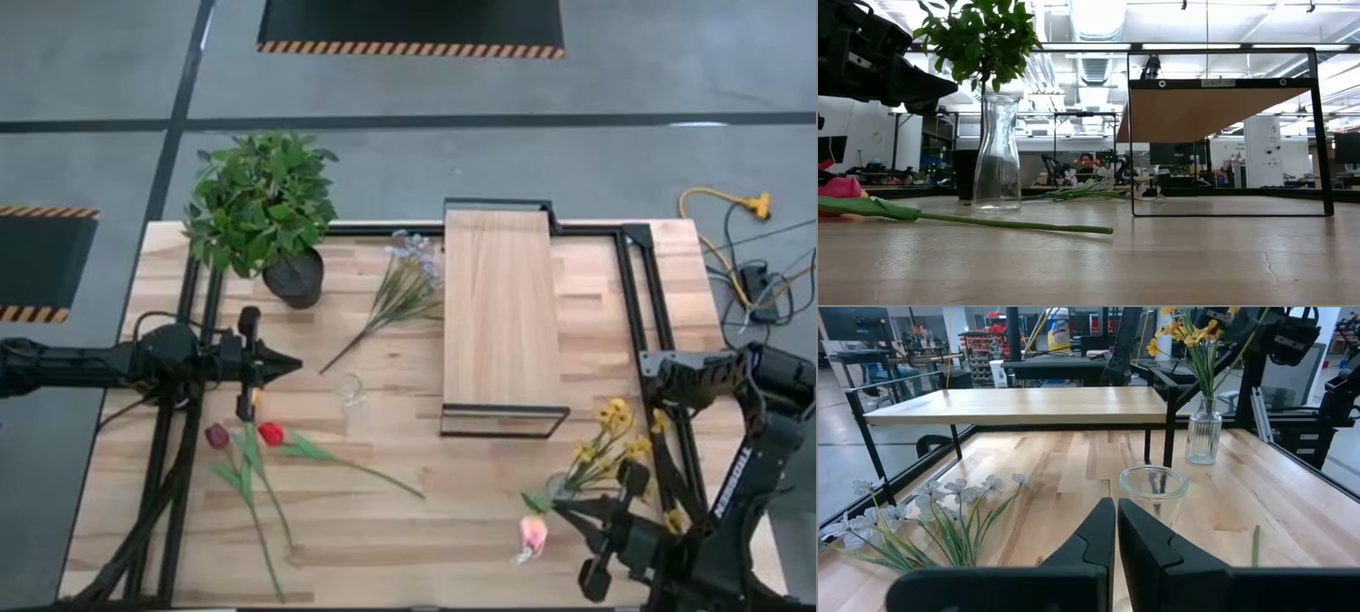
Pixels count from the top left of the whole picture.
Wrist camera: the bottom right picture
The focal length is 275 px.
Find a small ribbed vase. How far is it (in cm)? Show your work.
Location: (1203, 434)
Opposite edges: (1187, 429), (1219, 433)
Apparent size = √((1219 - 1187)² + (433 - 429)²) = 32 px
True size ≈ 5.9 cm
Depth = focal length × true size / apparent size = 275 × 5.9 / 32 = 50.7 cm
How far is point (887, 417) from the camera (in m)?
0.461
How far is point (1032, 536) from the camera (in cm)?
38.4
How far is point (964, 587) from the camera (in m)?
0.035
